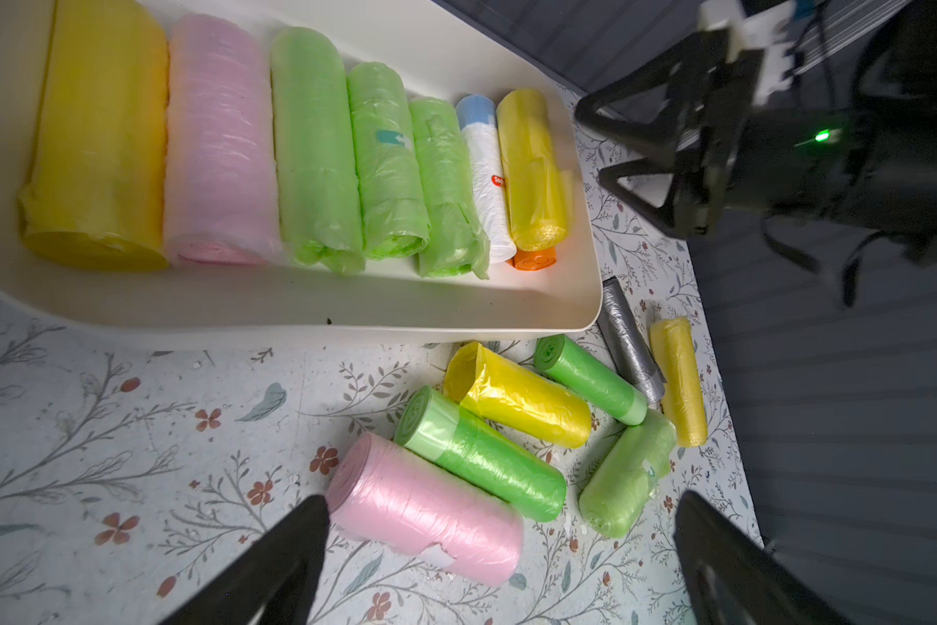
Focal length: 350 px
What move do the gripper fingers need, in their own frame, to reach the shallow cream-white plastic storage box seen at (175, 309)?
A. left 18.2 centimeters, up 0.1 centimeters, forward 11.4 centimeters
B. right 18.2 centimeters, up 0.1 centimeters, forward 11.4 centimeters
A. left 18.2 centimeters, up 0.1 centimeters, forward 11.4 centimeters
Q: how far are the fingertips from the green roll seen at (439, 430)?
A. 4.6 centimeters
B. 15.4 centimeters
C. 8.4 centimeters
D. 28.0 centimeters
B. 15.4 centimeters
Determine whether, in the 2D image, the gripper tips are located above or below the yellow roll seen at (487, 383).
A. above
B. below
B. below
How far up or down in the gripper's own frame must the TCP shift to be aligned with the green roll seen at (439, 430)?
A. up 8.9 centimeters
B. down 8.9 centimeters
B. down 8.9 centimeters
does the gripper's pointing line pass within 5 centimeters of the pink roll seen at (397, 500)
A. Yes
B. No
B. No
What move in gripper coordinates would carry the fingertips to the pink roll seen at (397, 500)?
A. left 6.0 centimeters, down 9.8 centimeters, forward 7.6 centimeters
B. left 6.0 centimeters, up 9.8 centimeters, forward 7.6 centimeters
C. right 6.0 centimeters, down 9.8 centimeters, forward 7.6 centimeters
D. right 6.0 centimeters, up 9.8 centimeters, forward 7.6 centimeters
A. left 6.0 centimeters, down 9.8 centimeters, forward 7.6 centimeters
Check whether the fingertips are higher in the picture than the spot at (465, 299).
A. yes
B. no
B. no
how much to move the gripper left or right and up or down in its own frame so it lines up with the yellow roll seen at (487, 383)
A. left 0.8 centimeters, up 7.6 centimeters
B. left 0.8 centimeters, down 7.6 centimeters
B. left 0.8 centimeters, down 7.6 centimeters
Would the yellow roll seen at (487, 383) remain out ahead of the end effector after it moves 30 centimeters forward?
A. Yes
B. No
B. No
